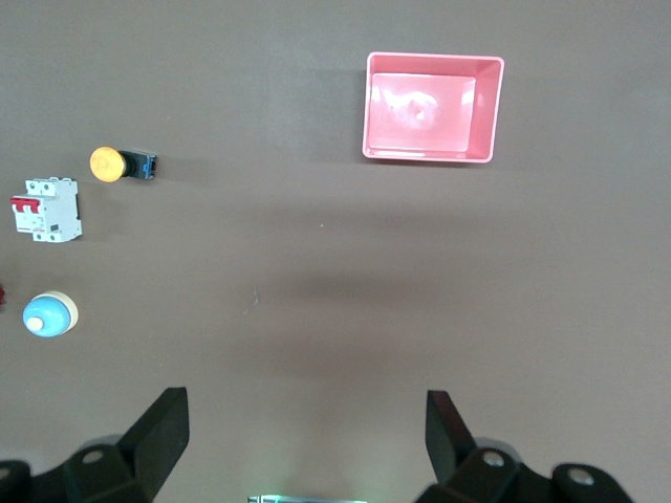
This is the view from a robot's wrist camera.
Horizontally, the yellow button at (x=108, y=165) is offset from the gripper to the left.
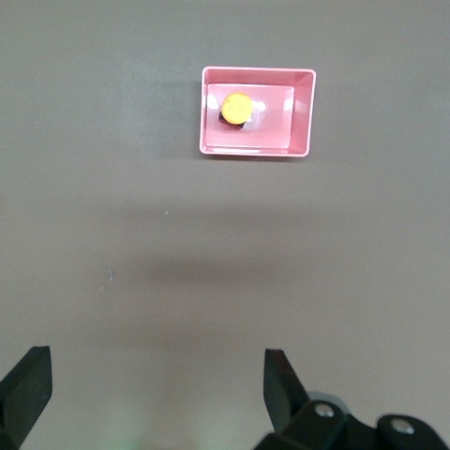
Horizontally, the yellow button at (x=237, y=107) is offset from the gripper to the right.
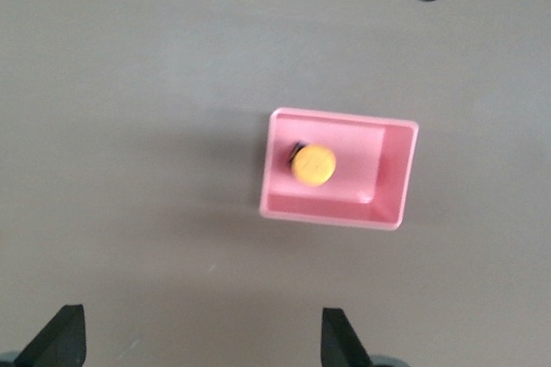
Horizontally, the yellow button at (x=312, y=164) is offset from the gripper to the right.
